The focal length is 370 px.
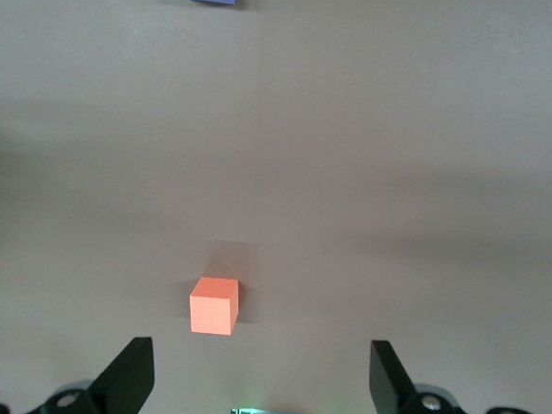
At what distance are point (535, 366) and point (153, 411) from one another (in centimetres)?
68.3

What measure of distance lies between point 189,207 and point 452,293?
426mm

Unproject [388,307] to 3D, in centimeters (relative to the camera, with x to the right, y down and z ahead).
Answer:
(18.0, 16.1, 58.0)

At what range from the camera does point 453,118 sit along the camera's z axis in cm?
48.2

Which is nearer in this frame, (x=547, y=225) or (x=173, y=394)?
(x=547, y=225)

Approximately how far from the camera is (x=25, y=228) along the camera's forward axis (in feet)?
1.96

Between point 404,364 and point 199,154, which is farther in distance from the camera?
point 404,364

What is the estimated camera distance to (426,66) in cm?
46.6

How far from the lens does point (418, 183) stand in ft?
1.69

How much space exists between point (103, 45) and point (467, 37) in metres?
0.47

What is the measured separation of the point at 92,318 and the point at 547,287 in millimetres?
741

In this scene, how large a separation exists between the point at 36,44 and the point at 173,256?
34.6cm

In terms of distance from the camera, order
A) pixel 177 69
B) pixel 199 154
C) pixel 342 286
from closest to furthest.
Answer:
pixel 177 69
pixel 199 154
pixel 342 286

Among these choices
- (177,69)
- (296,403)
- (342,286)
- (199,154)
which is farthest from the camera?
(296,403)

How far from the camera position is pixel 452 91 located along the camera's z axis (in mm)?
472

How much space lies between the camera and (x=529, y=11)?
0.44 meters

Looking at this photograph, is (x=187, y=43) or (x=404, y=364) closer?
(x=187, y=43)

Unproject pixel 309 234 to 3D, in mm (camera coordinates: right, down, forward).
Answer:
(50, 41, 554)

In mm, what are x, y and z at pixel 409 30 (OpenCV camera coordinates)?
(167, -221, 455)

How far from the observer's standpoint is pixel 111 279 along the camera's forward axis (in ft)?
2.01

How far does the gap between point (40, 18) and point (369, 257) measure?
0.56 m

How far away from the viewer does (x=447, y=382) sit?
24.12 inches

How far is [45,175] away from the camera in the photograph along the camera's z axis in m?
0.57
